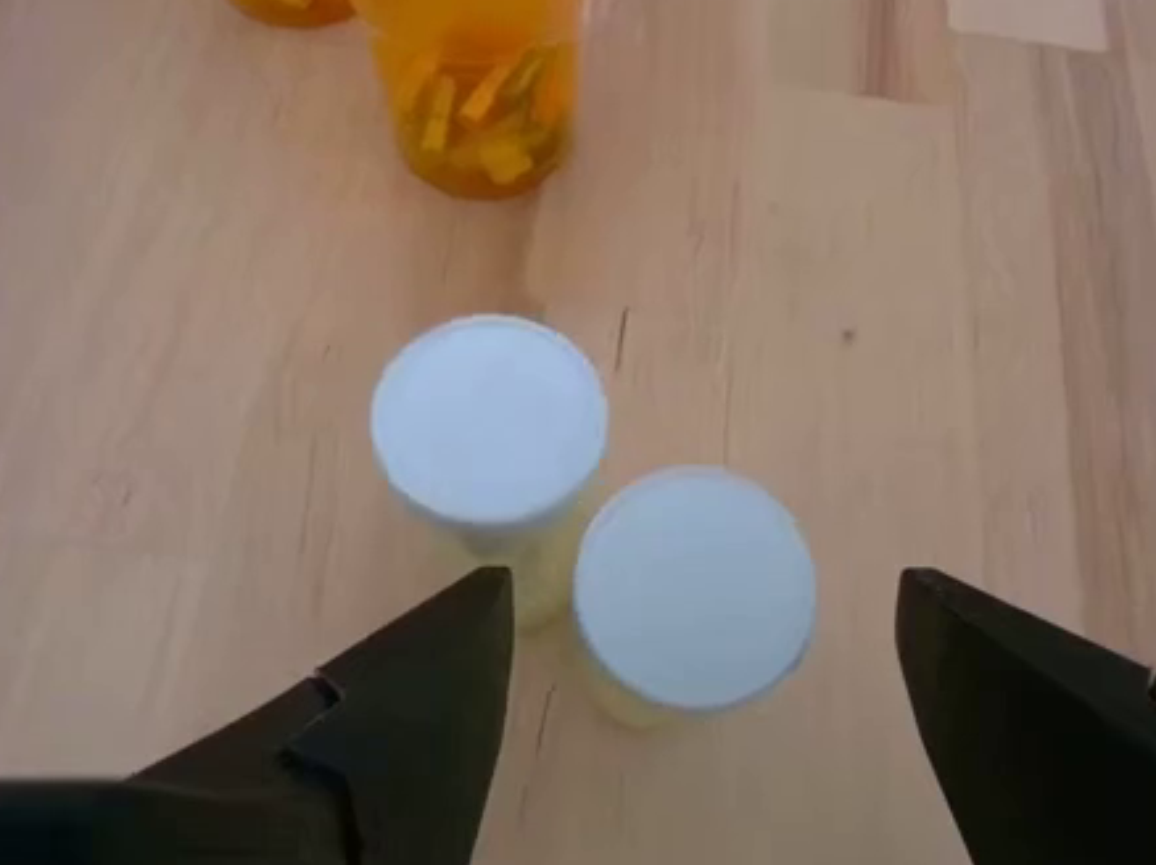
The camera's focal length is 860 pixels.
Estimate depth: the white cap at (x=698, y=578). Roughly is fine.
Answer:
roughly 9 cm
